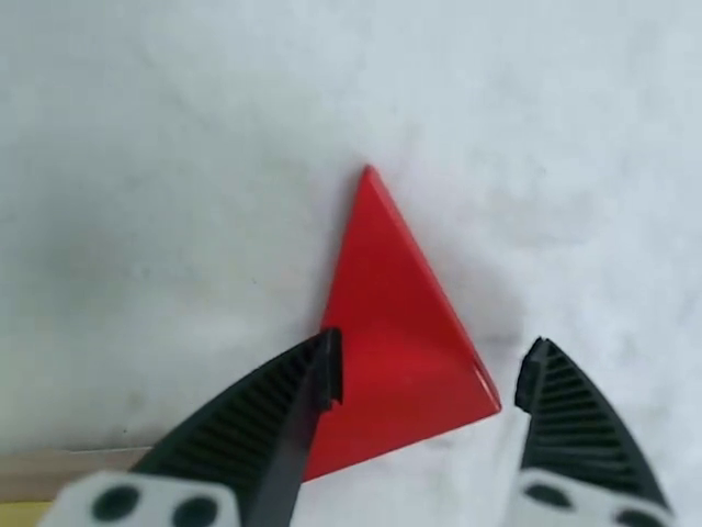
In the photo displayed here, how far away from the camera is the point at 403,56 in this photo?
0.102 m

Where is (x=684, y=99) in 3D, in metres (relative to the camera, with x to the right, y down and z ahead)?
(0.067, -0.034, 0.103)

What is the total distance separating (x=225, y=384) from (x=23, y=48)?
9.2 cm

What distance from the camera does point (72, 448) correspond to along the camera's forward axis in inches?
5.77

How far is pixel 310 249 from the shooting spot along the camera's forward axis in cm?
12.1

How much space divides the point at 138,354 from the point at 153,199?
0.045m

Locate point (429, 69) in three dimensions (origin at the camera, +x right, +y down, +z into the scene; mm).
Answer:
(14, -40, 103)

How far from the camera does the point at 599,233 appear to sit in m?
0.116

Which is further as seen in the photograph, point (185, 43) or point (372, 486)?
point (372, 486)

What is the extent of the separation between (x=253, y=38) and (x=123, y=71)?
0.096 ft

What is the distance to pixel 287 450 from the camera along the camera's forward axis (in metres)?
0.095

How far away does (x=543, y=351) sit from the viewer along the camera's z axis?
0.373ft

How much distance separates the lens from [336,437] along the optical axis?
136 mm

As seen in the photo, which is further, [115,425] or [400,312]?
[115,425]

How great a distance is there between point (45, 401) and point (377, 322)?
0.098m

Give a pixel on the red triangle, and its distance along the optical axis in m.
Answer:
(400, 339), 0.123 m

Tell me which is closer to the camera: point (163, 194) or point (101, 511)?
point (101, 511)

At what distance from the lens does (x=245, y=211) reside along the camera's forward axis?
0.384 ft
